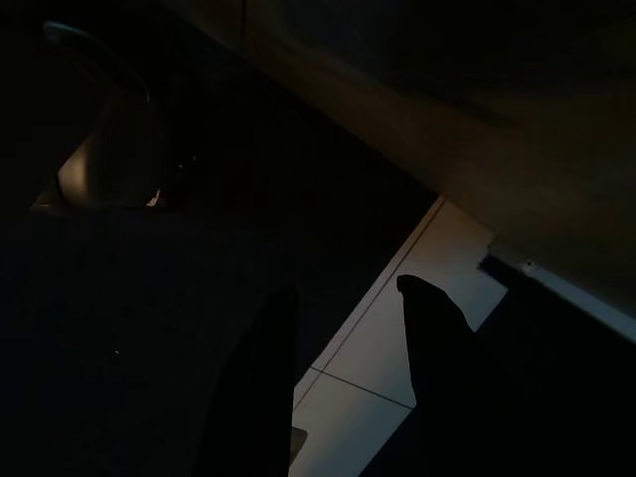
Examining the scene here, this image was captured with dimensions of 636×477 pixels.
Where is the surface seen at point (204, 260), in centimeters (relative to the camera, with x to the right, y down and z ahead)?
(-18.5, 4.7, 65.9)

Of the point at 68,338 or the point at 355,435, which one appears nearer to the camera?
the point at 68,338

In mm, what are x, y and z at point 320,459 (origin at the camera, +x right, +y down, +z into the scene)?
(7, 509, 897)

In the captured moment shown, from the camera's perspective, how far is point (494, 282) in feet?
2.62

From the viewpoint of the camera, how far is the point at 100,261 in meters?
0.63

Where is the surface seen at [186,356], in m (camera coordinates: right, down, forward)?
(-0.235, 0.222, 0.719)

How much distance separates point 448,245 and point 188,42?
54.2cm

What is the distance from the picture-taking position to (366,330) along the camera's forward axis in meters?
0.79

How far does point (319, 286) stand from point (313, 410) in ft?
0.99

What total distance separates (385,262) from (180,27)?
19.16 inches

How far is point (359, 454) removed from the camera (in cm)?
91.6

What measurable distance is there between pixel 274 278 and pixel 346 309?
0.15 metres

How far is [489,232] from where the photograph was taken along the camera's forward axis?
0.75 metres

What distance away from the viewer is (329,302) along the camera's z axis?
737mm

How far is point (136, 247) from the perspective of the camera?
24.94 inches

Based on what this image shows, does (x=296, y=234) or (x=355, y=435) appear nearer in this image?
(x=296, y=234)

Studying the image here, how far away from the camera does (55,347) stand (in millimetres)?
672

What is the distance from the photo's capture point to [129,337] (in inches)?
27.04

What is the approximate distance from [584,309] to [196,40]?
0.67 m

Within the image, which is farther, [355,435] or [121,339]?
[355,435]

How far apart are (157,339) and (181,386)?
11.0cm
